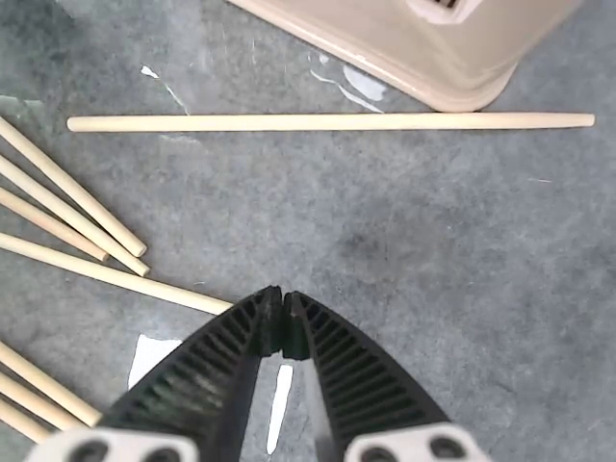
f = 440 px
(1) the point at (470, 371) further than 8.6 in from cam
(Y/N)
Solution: N
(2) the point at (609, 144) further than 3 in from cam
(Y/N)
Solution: Y
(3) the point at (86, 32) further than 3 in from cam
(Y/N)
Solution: Y
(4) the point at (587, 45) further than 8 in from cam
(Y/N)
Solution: N
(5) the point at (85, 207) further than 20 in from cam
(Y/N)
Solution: N
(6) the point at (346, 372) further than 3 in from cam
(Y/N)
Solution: Y
